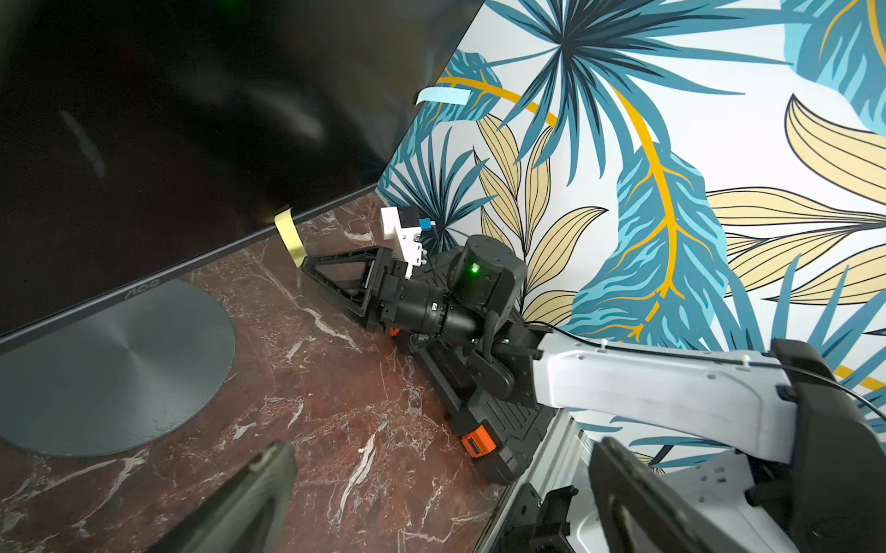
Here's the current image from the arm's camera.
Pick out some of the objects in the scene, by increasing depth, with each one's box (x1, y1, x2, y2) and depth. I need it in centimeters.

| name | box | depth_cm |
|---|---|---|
| black computer monitor | [0, 0, 482, 454] | 16.5 |
| white plastic part | [381, 207, 423, 279] | 37.2 |

